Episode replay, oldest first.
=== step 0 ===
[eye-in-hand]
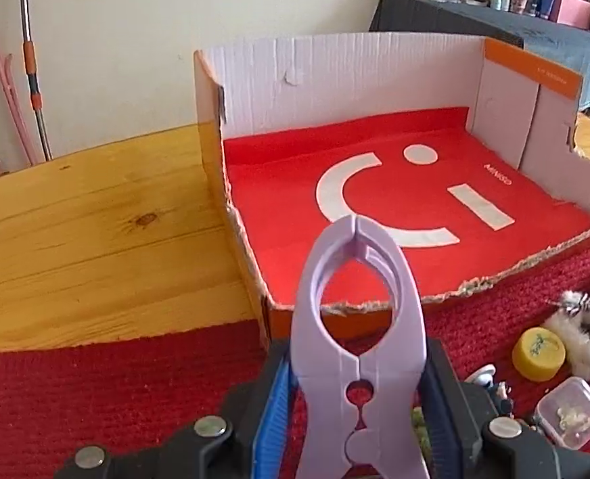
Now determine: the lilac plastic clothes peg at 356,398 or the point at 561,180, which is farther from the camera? point at 561,180
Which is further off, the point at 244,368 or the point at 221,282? point at 221,282
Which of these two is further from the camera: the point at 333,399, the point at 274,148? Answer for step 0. point at 274,148
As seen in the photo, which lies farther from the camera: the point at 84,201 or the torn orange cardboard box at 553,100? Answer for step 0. point at 84,201
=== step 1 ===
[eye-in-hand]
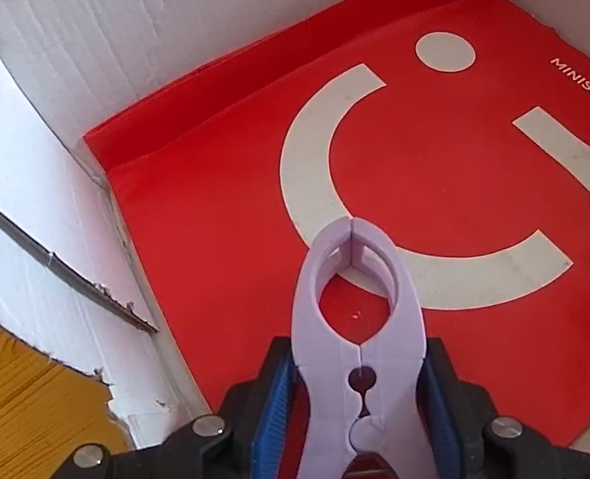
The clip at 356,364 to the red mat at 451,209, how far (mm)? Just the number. 77
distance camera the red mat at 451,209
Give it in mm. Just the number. 152
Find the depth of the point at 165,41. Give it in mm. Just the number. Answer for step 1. 156
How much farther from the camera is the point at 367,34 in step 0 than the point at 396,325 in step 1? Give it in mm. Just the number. 219
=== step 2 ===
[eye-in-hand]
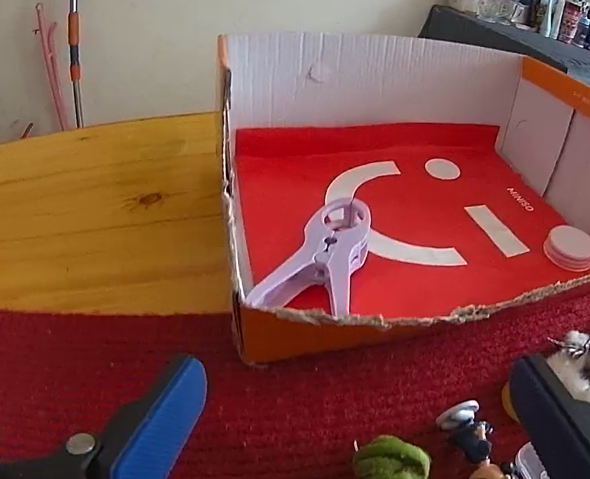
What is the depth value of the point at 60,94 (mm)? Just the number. 1146
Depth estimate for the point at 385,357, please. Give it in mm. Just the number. 204
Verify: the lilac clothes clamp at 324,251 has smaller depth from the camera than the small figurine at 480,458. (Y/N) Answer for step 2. N
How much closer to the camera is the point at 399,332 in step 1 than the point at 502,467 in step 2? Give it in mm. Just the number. 25
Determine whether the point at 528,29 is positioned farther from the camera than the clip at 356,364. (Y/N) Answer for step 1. Y
